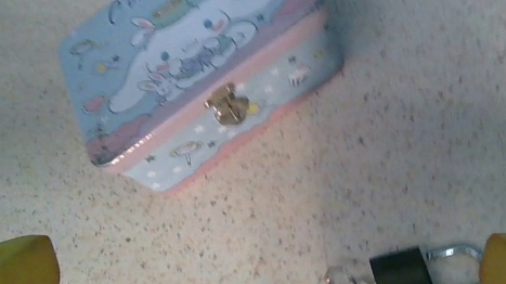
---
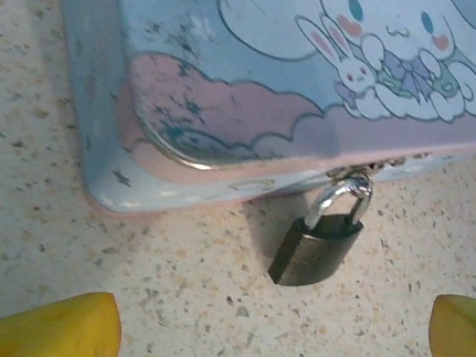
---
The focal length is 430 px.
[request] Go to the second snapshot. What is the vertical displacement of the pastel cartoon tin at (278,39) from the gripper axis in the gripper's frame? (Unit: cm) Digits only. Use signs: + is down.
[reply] -5.0
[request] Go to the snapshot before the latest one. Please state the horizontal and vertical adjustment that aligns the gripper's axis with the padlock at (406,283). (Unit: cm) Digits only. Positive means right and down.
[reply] 7.4, 11.2
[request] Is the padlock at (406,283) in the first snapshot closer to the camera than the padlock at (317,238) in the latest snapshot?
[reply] No.
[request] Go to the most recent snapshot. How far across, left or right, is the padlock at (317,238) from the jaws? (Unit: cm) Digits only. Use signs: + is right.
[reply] 1.6
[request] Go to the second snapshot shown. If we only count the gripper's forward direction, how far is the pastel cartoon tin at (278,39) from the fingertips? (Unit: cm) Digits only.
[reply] 4.4
